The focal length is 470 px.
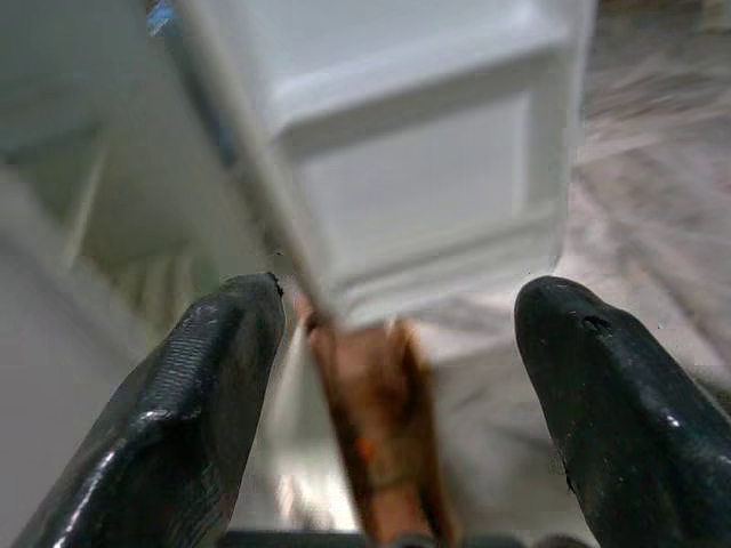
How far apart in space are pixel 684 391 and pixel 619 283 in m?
1.030

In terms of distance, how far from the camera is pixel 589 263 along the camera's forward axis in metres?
1.020

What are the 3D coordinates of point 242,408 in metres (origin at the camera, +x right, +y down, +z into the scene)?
(-0.022, 0.023, 0.078)

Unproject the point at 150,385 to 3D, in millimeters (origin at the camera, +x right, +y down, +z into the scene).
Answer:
(-29, 15, 61)

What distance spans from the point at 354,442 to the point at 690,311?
2.300ft

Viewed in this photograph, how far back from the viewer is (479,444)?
0.852m

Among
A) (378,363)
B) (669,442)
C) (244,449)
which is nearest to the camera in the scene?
(669,442)

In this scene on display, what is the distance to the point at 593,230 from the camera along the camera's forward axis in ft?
3.565

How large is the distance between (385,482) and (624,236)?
2.489 ft

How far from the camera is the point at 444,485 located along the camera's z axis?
82.9 centimetres

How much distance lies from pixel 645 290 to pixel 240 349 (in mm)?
1053

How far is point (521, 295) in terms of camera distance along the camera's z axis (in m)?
0.102

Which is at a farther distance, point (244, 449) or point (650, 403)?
point (244, 449)

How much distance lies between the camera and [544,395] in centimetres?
9.1

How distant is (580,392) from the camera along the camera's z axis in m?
0.076

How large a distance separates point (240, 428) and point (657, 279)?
1.078 metres

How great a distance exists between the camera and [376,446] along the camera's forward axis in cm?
85.9

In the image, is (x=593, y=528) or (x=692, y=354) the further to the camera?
(x=692, y=354)

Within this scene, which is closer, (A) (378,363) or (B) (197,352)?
(B) (197,352)

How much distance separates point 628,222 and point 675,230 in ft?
0.317

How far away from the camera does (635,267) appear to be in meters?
0.987

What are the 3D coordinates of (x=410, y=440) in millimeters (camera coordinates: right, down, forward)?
(77, 310, 858)

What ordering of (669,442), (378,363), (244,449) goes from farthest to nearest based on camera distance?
1. (378,363)
2. (244,449)
3. (669,442)
